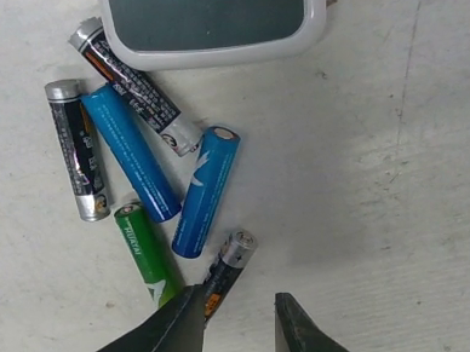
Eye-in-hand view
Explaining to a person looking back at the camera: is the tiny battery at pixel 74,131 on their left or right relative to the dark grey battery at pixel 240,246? Right
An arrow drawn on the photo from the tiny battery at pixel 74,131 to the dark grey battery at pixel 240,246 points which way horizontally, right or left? Right
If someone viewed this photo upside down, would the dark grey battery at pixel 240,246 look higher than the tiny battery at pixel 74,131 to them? Yes
